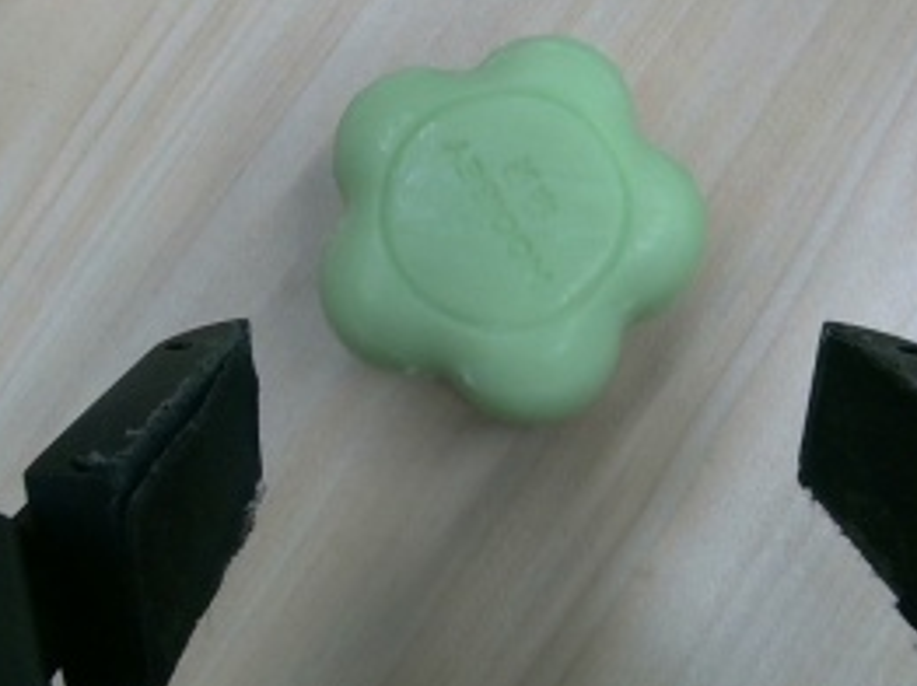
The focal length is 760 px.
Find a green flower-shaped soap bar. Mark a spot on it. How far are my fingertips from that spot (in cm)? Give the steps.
Where the fingertips would meet: pixel (534, 362), depth: about 11.2 cm
Green flower-shaped soap bar: pixel (523, 232), depth: about 11.7 cm
Ahead = object depth - fingertip depth = 11.7 - 11.2 = 0.5 cm
Right of the fingertips: about -0.1 cm
Down from the fingertips: about -2.0 cm
Total distance = sqrt(ahead^2 + right^2 + down^2) = sqrt(0.5^2 + (-0.1)^2 + (-2.0)^2) = 2.1 cm
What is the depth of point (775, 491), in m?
0.145
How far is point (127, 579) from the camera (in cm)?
6.5
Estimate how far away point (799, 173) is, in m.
0.152
